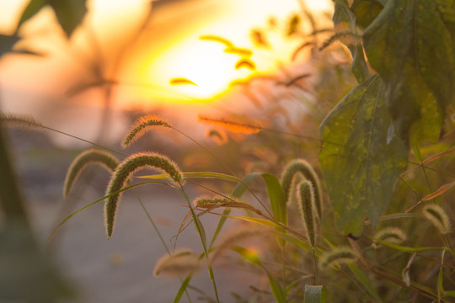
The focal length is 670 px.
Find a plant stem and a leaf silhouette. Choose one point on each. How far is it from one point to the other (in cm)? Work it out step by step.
Plant stem: at (315, 267), depth ≈ 46.0 cm
Leaf silhouette: at (360, 156), depth ≈ 46.9 cm
Gap across the image ≈ 8.3 cm
Depth gap = 46.9 - 46.0 = 0.9 cm
Straight-line distance = √(gap across the image² + depth gap²) = √(8.3² + 0.9²) = 8.3 cm
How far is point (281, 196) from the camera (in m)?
0.527
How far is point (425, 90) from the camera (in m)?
0.431
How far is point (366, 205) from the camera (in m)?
0.450
